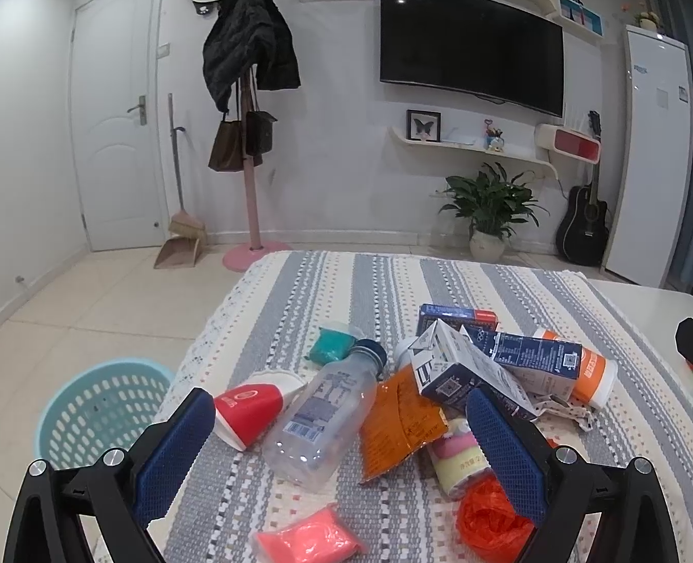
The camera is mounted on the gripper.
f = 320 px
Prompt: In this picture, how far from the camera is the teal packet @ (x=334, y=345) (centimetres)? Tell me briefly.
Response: The camera depth at the teal packet @ (x=334, y=345) is 33.6cm.

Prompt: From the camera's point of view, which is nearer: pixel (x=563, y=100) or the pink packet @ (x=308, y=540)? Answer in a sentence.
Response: The nearer to the camera, of pixel (x=563, y=100) and the pink packet @ (x=308, y=540), is the pink packet @ (x=308, y=540).

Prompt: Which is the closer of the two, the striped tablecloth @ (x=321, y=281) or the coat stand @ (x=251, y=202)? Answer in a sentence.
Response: Looking at the striped tablecloth @ (x=321, y=281) and the coat stand @ (x=251, y=202), what sits nearer the lens is the striped tablecloth.

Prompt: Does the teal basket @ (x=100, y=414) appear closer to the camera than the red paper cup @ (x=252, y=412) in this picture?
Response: no

